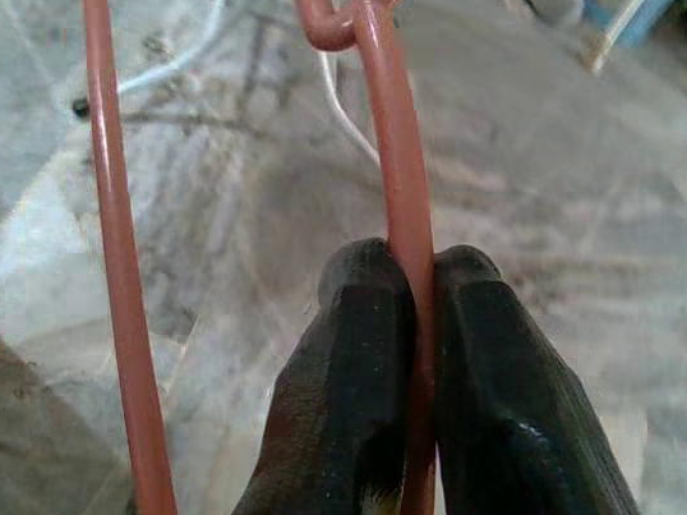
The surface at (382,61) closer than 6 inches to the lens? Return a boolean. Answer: true
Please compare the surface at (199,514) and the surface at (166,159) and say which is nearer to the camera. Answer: The surface at (199,514) is closer.
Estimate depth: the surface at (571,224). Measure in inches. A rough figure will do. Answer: It's 43 inches away.
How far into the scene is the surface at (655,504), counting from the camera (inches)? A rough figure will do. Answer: It's about 33 inches away.
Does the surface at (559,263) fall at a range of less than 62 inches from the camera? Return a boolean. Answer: true
